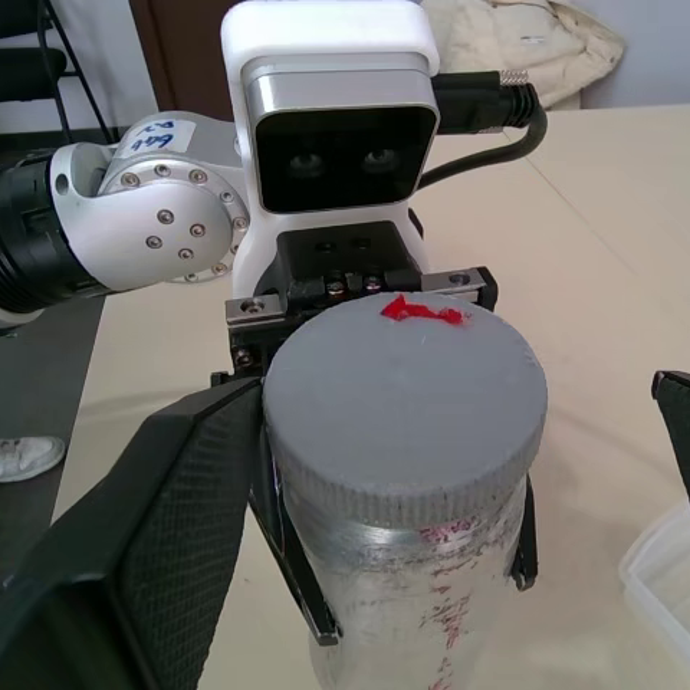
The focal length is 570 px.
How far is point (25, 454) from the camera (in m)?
1.088
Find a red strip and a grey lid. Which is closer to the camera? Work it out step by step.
Red strip: at (401, 309), depth ≈ 11.3 cm
Grey lid: at (407, 423), depth ≈ 9.0 cm
Comparison: 9.0 < 11.3
Closer to the camera: grey lid
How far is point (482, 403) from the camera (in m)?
0.094
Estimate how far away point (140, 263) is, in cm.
20.6
